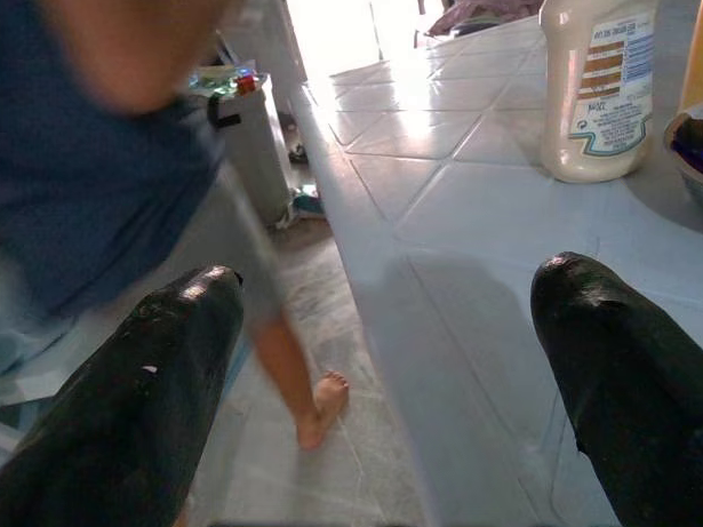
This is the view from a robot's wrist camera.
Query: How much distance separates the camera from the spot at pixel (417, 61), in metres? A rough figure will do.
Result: It's roughly 0.66 m from the lens.
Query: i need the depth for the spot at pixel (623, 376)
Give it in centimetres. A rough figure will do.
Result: 7 cm or so.
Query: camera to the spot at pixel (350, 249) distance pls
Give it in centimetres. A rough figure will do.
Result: Its depth is about 27 cm.
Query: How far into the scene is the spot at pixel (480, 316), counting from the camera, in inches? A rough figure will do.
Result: Close to 8 in.
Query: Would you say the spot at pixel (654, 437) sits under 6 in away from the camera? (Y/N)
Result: Y
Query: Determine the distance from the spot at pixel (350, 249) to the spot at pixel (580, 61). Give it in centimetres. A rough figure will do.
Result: Close to 15 cm.
